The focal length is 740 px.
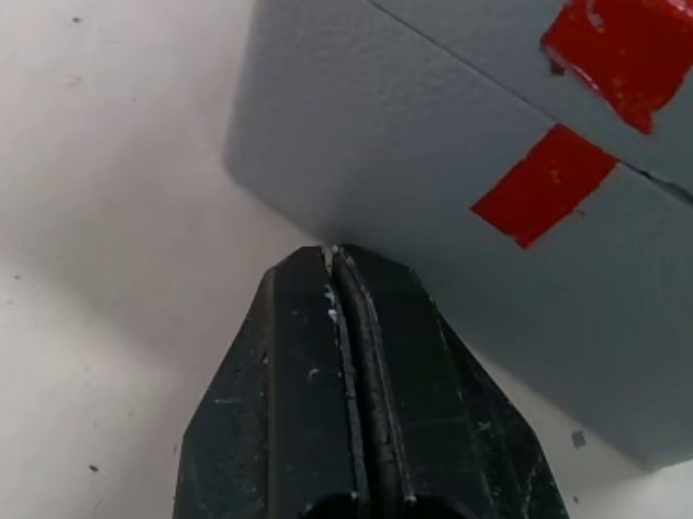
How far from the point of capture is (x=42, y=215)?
0.10m

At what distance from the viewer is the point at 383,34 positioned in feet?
0.23

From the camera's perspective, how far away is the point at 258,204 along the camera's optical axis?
104 millimetres

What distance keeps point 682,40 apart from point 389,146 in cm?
3.0

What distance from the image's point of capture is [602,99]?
6.6 cm

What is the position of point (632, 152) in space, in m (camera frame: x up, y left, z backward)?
(0.010, -0.025, -0.069)

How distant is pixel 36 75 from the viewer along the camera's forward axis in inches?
4.10

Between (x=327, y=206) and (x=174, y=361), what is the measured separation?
0.091ft

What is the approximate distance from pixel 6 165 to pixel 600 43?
76 mm

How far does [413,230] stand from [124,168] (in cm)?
4.2

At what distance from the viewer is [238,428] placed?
0.07 metres

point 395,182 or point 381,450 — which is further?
point 395,182

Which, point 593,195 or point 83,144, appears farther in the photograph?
point 83,144

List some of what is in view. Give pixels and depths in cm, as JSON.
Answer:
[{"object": "box", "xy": [540, 224], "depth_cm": 7.9}]

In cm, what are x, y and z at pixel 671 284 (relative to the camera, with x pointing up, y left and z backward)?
(-0.2, -3.2, -7.7)

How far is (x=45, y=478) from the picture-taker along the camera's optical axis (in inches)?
3.23

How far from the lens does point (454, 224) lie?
0.09 metres
